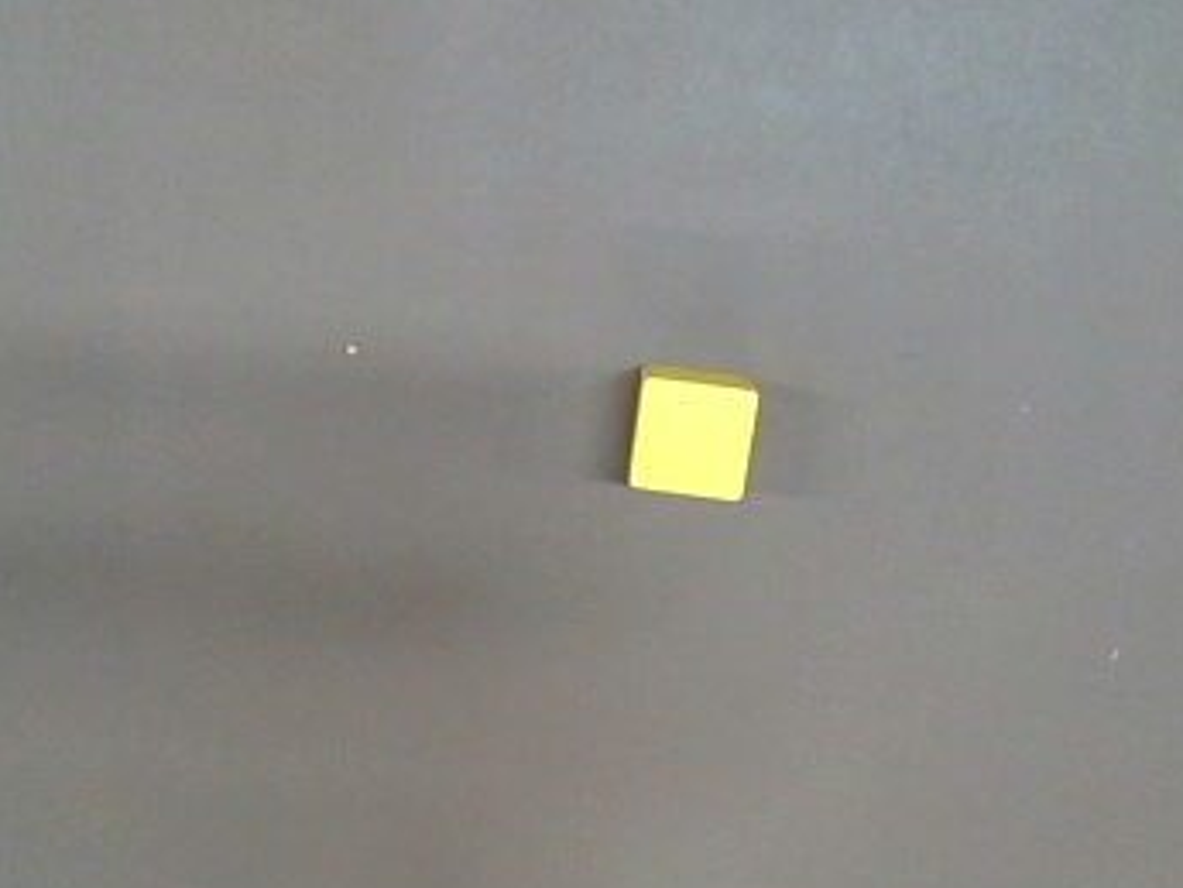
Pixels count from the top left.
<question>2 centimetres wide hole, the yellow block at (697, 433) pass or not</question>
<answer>No</answer>
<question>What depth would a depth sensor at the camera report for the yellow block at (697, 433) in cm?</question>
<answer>57.3</answer>
